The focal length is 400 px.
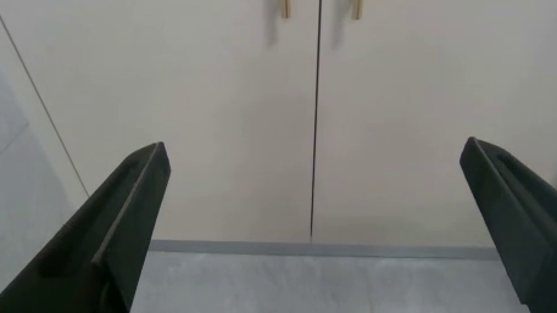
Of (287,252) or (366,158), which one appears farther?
(287,252)

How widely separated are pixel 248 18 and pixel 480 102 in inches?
13.43

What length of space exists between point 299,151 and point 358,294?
361mm

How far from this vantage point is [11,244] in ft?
1.901

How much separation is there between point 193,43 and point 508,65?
0.415 meters

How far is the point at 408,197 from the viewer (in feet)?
2.214

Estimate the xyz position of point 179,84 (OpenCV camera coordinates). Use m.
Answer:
(-0.138, -0.100, 0.557)

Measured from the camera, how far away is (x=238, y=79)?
1.799 ft

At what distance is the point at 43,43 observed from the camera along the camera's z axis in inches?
20.83

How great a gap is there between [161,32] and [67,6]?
0.384 feet

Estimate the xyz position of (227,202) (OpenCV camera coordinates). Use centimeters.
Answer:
(-9.1, 8.4, 70.4)

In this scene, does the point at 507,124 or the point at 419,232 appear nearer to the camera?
the point at 507,124

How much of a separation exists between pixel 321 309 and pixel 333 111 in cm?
42.2

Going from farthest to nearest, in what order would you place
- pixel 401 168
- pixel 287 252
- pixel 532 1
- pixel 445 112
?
pixel 287 252
pixel 401 168
pixel 445 112
pixel 532 1

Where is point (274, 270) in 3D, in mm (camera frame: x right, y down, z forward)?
(-7, 250, 843)

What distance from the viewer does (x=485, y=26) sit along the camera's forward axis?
479mm

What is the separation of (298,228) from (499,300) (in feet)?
1.458

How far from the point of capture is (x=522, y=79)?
1.703 feet

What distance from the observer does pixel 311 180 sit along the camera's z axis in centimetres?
66.3

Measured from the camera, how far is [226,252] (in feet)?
2.868

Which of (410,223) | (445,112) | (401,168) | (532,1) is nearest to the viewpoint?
(532,1)

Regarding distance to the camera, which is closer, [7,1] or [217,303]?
[7,1]

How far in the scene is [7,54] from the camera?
21.37 inches
